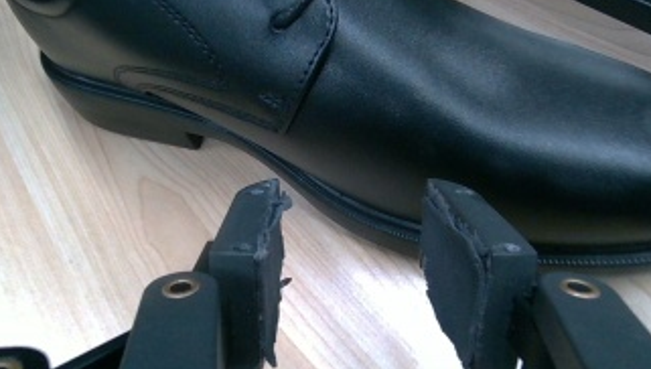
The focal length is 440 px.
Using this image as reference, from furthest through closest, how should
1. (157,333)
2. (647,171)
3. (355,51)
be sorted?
(355,51) → (647,171) → (157,333)

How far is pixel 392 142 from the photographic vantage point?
0.122 metres

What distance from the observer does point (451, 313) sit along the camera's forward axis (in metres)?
0.085

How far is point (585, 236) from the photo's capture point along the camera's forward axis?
0.110 meters

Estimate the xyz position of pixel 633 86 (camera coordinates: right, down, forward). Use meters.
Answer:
(0.083, -0.026, 0.120)

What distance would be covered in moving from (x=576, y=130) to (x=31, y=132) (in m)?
0.250

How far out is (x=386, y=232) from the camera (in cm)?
15.6

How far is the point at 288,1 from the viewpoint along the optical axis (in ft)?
0.422

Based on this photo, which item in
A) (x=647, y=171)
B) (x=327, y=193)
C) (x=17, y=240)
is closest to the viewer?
(x=647, y=171)

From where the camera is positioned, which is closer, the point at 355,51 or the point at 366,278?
the point at 355,51

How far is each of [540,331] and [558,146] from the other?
5.5 centimetres

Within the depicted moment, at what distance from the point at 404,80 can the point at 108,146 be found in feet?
0.535

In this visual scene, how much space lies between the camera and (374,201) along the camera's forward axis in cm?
15.5

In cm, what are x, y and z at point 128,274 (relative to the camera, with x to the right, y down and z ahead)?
(-8.2, 3.7, 18.0)

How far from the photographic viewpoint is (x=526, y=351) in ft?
0.229

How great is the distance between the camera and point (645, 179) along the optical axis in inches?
3.90

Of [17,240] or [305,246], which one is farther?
[17,240]

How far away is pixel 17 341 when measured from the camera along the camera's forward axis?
0.172 meters

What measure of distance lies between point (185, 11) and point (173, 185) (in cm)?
8.3

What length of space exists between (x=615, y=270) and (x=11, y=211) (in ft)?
0.803

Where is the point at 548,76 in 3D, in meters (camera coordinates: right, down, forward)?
(0.061, -0.030, 0.122)

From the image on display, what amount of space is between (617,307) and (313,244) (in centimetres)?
12.2
